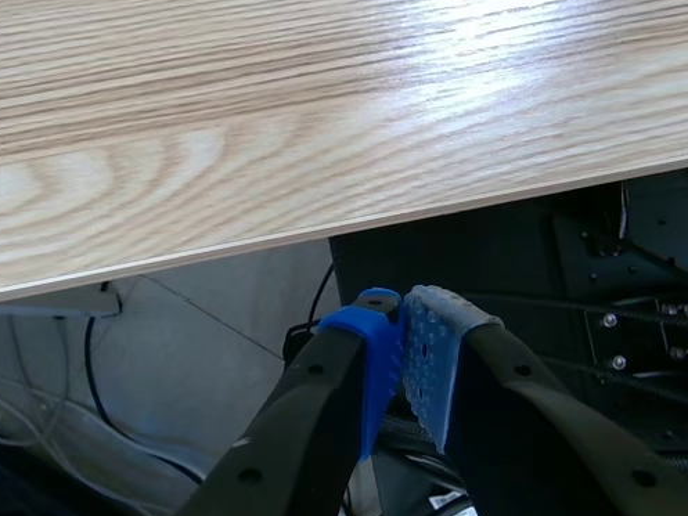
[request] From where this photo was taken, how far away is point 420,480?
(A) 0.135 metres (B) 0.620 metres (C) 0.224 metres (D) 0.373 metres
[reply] (D) 0.373 metres
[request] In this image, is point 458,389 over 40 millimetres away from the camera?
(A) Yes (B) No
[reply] (A) Yes
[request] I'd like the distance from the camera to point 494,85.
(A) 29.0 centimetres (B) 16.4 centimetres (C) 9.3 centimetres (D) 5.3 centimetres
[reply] (B) 16.4 centimetres
